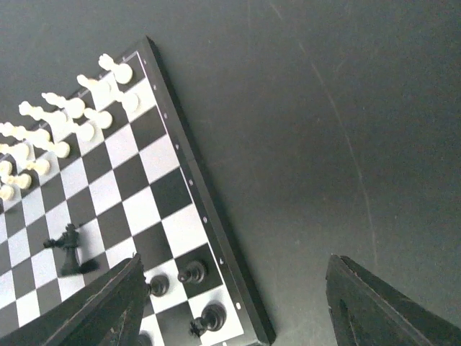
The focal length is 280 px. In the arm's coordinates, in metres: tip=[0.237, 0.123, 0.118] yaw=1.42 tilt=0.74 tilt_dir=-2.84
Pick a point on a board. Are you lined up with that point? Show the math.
Board: at (160, 159)
Where the gripper would land if it went straight down: (294, 250)
Offset right in the image ≈ -0.105 m
Offset up in the image ≈ 0.071 m
Image right, in the arm's axes = (cos(yaw), sin(yaw)) = (cos(1.42), sin(1.42)) = (0.150, 0.989)
Image up, in the arm's axes = (-sin(yaw), cos(yaw)) = (-0.989, 0.150)
Move = offset right × image right + offset up × image up = -0.105 × (0.150, 0.989) + 0.071 × (-0.989, 0.150) = (-0.086, -0.093) m
Goal = tip + move = (0.237, 0.123) + (-0.086, -0.093) = (0.151, 0.030) m
Length of the move = √((-0.086)² + (-0.093)²) = 0.127 m
Lined up (within 0.02 m)? 0.127 ≥ 0.02, so no
